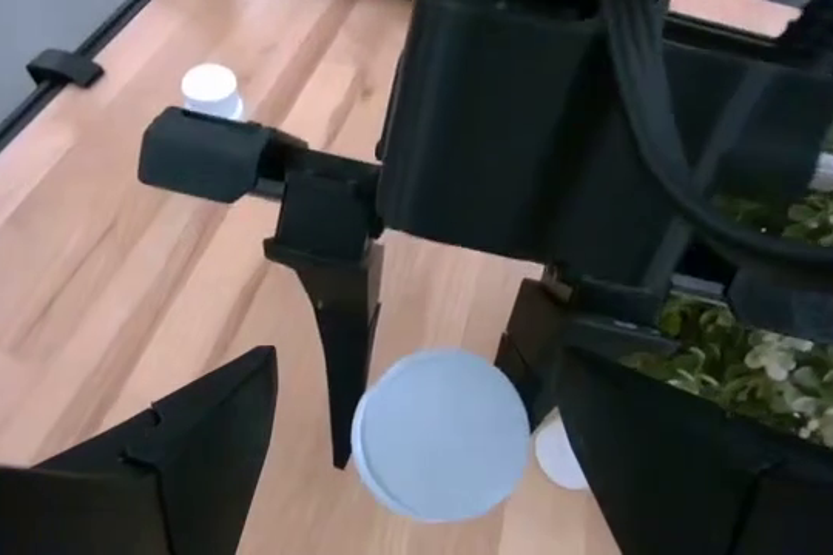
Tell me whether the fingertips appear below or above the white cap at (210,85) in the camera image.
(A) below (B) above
(A) below

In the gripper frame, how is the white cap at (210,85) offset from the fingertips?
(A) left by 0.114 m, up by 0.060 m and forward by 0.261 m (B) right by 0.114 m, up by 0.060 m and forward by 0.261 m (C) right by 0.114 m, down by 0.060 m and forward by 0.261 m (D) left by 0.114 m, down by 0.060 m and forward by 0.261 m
(A) left by 0.114 m, up by 0.060 m and forward by 0.261 m

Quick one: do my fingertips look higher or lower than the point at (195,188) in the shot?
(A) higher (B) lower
(B) lower

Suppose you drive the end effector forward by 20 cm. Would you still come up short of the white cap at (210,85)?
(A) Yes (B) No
(A) Yes

